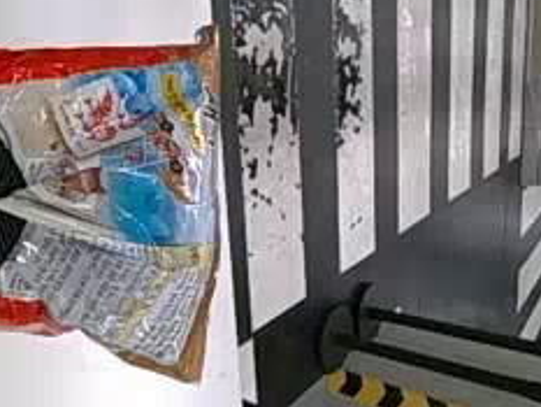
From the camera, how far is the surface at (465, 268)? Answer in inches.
174.8in
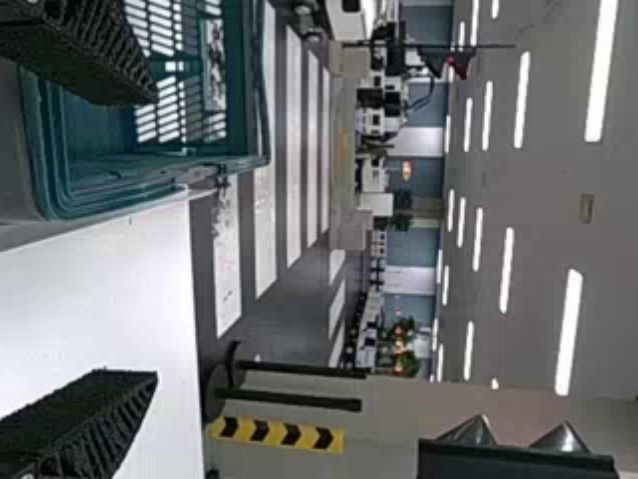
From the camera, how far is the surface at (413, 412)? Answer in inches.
107.0in
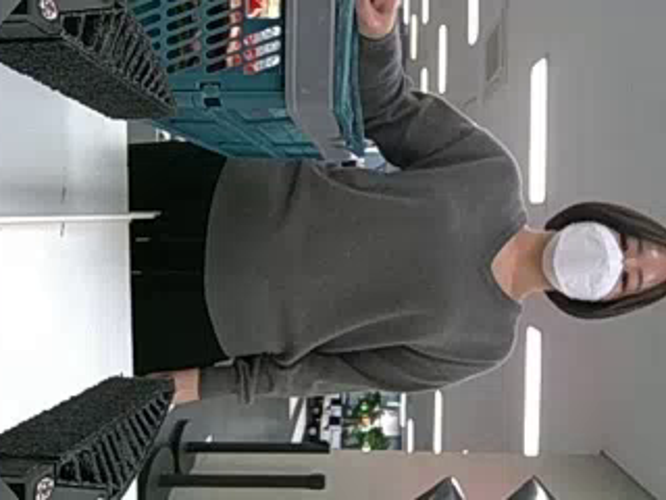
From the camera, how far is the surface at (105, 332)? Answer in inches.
22.4in
